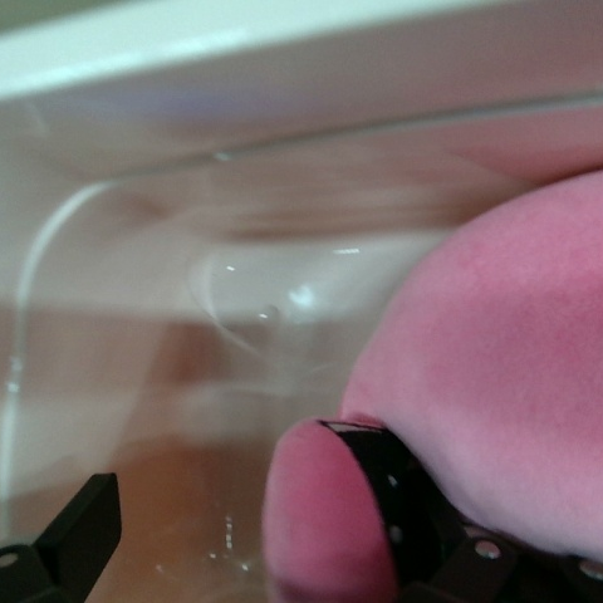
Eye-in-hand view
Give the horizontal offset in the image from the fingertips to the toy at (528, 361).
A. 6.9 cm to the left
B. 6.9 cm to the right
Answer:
B
